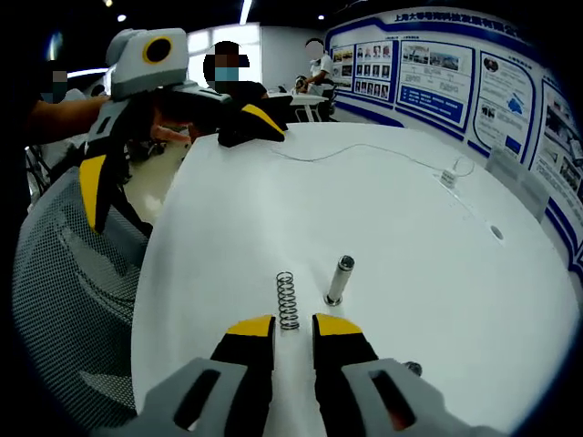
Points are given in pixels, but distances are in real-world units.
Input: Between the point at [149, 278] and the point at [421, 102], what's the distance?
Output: 111 in
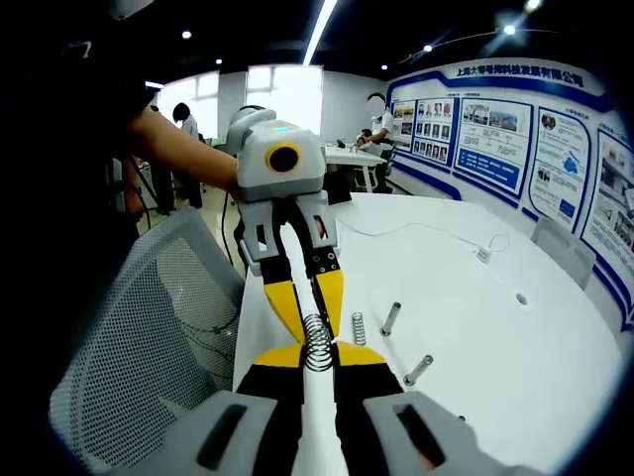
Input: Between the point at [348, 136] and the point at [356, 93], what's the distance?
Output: 43 in
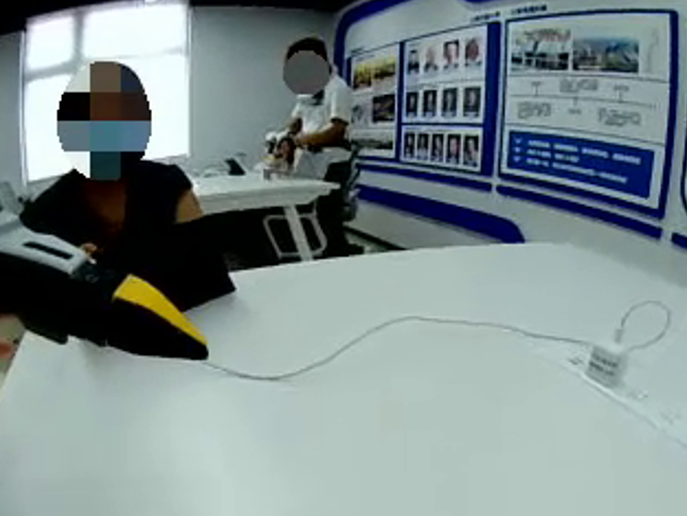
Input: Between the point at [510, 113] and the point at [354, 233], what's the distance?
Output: 90 in
